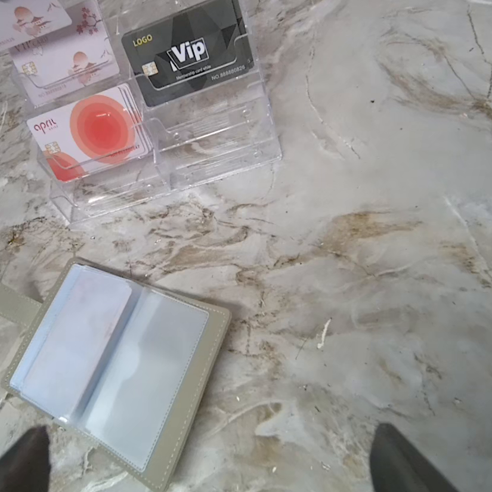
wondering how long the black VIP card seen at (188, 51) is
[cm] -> 9
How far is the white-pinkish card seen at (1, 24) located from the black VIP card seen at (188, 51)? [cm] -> 14
